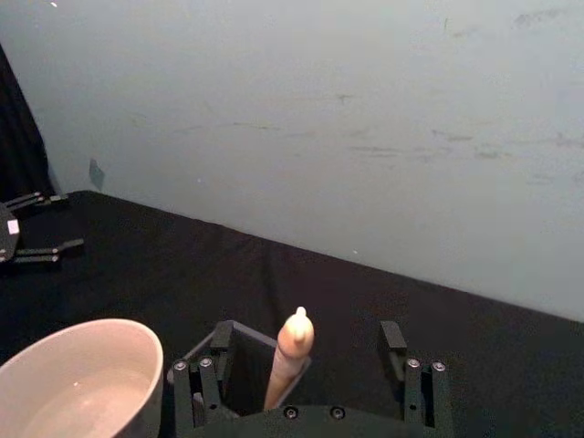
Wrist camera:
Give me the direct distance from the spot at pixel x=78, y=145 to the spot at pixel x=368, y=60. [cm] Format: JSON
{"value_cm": 68.5}

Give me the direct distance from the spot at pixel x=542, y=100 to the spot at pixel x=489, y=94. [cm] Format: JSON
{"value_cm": 4.3}

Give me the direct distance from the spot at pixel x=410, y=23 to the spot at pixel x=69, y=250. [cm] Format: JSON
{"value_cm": 40.5}

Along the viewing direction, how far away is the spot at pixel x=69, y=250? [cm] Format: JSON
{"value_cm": 35.8}

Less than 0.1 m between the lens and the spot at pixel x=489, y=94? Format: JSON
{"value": false}

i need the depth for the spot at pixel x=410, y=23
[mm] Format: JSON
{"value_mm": 347}

